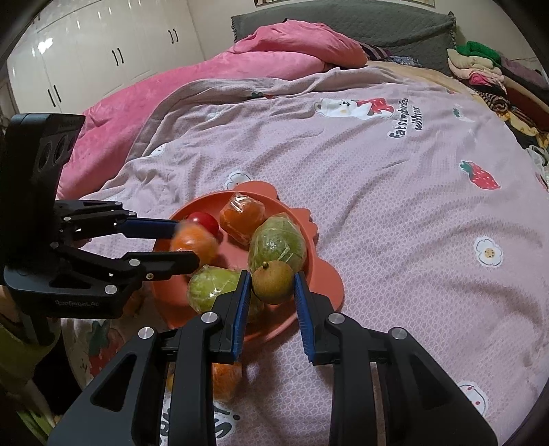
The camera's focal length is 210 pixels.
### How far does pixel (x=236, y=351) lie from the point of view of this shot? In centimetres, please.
I'd say 6.6 cm.

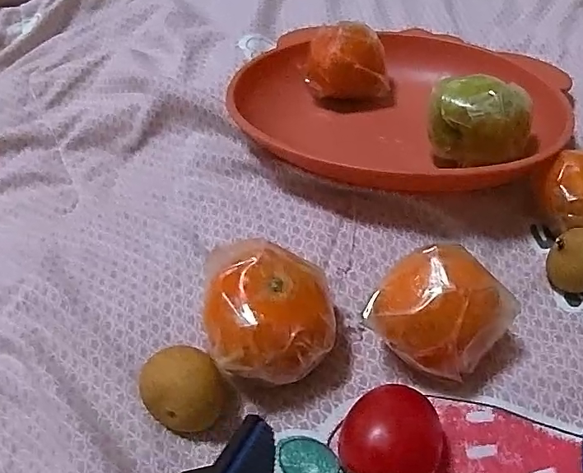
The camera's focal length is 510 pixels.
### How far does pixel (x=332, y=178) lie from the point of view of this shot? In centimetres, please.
I'd say 19.1 cm.

